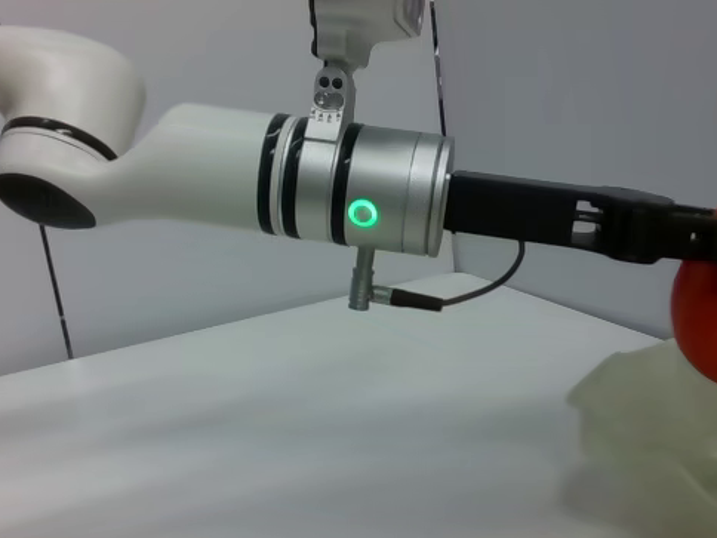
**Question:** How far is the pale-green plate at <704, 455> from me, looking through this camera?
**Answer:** 47.7 centimetres

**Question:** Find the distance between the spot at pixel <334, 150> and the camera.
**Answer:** 39.9 centimetres

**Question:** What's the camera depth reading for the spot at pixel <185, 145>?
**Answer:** 40.7 centimetres

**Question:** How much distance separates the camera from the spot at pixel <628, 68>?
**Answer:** 65.9 centimetres

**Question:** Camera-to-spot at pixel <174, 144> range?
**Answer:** 40.8 centimetres

